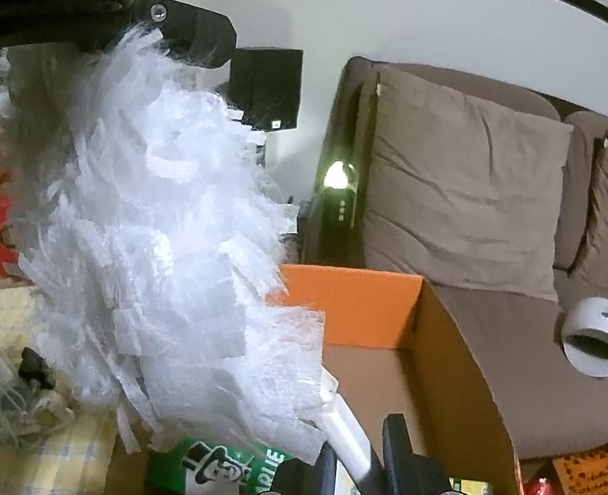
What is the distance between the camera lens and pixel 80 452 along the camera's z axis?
0.901ft

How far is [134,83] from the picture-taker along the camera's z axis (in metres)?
0.082

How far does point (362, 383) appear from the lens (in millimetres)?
384

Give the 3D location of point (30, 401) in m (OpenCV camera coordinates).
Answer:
(-0.280, 0.133, 0.303)

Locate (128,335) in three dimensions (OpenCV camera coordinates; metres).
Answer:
(-0.037, 0.017, 0.076)

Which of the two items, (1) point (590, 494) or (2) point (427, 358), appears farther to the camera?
(1) point (590, 494)

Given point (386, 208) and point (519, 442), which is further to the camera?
point (386, 208)

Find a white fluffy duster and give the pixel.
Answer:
(156, 253)

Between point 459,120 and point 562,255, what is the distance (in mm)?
503

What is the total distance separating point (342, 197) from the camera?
2.274 ft

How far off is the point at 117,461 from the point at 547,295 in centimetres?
100.8

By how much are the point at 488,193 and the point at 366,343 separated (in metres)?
0.630

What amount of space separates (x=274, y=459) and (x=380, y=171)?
77.2 centimetres

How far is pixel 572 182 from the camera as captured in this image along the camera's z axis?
36.80 inches

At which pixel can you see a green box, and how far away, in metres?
(220, 466), 0.227 metres

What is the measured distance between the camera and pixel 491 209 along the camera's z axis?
872 millimetres

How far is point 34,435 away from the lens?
0.277m

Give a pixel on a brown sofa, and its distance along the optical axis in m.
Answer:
[497, 214], 0.874 m

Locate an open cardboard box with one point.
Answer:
(452, 356)

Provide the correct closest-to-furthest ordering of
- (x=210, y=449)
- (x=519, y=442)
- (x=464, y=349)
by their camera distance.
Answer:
(x=210, y=449), (x=464, y=349), (x=519, y=442)

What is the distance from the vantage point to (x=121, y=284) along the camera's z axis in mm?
77
